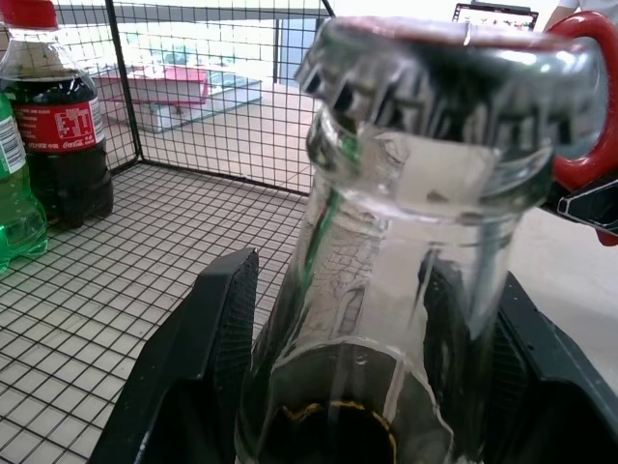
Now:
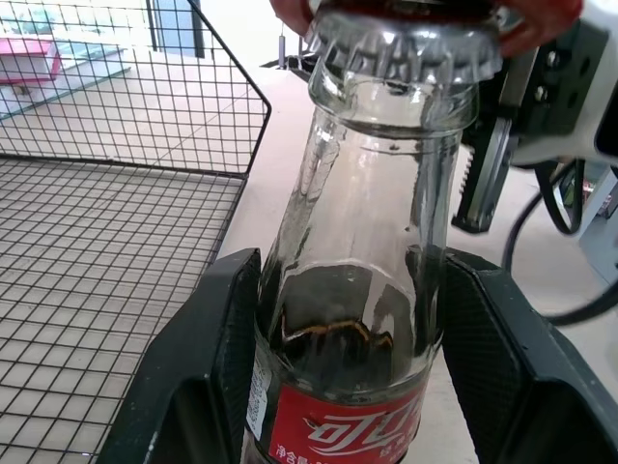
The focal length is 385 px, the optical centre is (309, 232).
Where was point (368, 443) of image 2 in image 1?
out of view
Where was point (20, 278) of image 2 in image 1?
[165, 272]
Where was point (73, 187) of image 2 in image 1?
[211, 197]
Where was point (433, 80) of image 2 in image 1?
moved
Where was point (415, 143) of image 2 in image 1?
moved
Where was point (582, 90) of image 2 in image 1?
out of view
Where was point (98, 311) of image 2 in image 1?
hidden
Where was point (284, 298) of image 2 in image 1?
moved
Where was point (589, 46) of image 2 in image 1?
out of view
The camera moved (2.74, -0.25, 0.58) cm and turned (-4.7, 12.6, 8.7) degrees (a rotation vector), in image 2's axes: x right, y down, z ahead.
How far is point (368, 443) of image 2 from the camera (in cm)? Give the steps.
In image 1: out of view, so can't triangulate
Depth ≈ 8.6 cm
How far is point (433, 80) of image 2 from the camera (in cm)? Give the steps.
In image 1: it moved, so can't triangulate
Depth ≈ 6.8 cm
